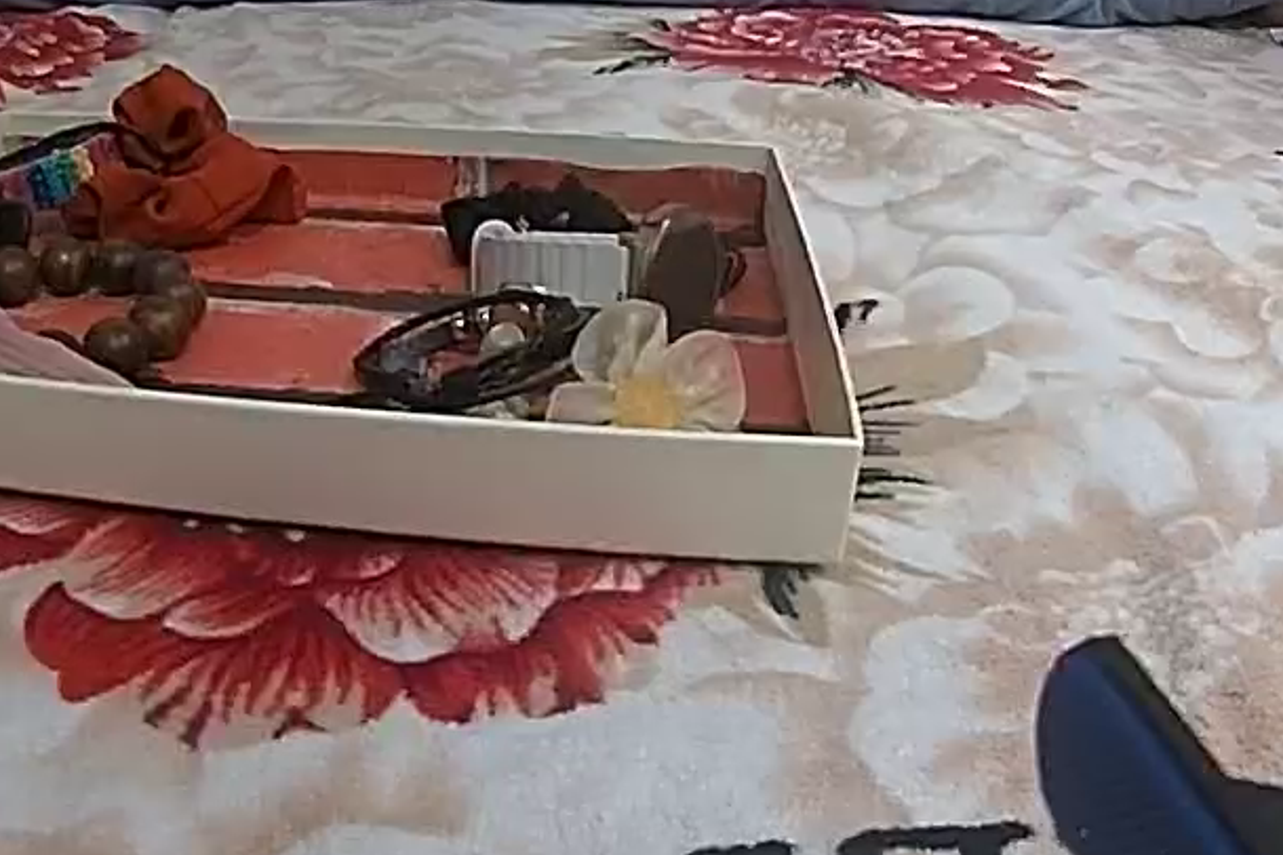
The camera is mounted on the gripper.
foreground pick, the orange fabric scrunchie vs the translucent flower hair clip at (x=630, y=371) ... The translucent flower hair clip
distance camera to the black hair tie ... 37.1 centimetres
